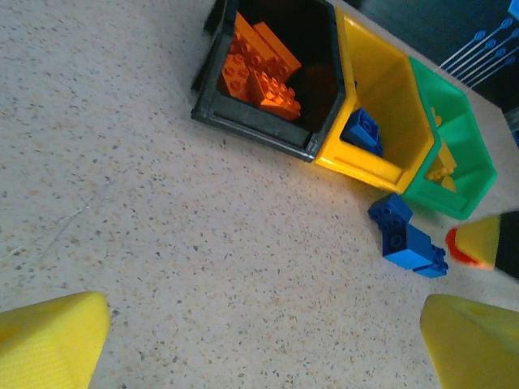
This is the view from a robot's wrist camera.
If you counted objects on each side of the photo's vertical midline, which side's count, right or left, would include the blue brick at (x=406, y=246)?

Right

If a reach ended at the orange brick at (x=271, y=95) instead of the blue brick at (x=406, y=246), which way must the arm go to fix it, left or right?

Right

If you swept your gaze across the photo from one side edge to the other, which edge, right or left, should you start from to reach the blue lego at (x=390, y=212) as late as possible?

Left

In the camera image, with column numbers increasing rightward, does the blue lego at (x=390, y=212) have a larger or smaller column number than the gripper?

Larger

